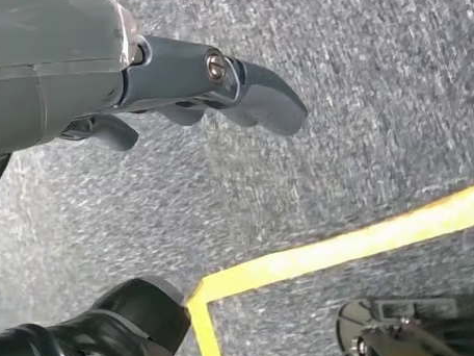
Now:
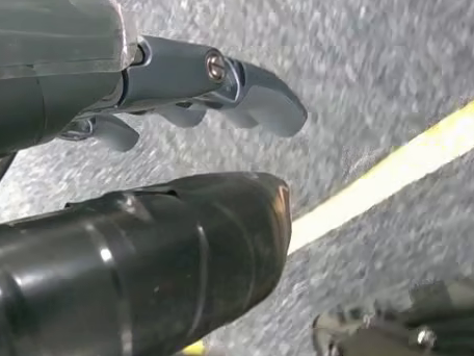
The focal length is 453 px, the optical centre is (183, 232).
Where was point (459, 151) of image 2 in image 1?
out of view
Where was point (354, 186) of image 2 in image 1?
[433, 209]
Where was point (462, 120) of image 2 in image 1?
out of view
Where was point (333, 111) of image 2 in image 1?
[427, 120]
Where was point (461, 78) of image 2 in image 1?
out of view
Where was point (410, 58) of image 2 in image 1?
out of view
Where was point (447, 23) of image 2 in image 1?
out of view
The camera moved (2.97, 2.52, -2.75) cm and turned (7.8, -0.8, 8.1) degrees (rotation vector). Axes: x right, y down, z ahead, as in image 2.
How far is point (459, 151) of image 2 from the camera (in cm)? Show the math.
Same point in image 1: out of view, so can't triangulate
Depth by eye ≈ 20.6 cm
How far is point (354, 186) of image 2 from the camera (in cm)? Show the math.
Same point in image 1: (433, 209)
Lens distortion: small
Without the rotation = (433, 209) rotated by (-7.8, 0.8, -8.1) degrees = (439, 235)
Disparity in x = 439 - 354 = 85 px
Pixels from centre = 439 - 183 = 256 px
Depth = (focal length · move right - pixels from centre · move ahead) / disparity = (453 · 2.97 - 256 · (-2.75)) / 85 = (1345.41 - (-704)) / 85 = 2049.41 / 85 = 24.1 cm
